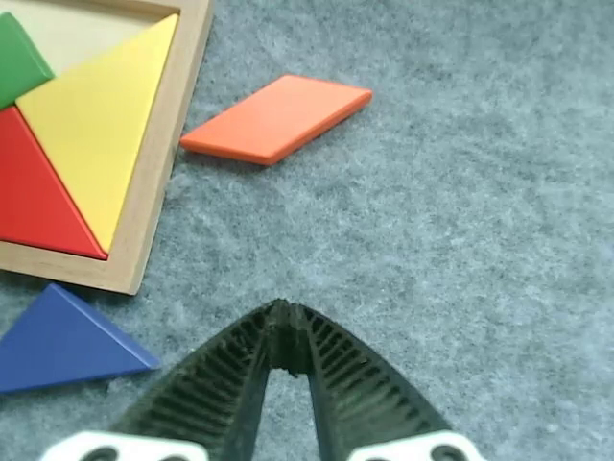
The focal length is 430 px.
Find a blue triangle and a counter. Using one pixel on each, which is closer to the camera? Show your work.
Blue triangle: at (58, 336), depth ~ 14.3 cm
Counter: at (479, 240), depth ~ 16.4 cm
Depths: 14.3 < 16.4
Answer: blue triangle
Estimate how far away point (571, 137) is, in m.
0.175
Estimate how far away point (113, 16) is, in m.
0.175
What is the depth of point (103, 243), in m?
0.150
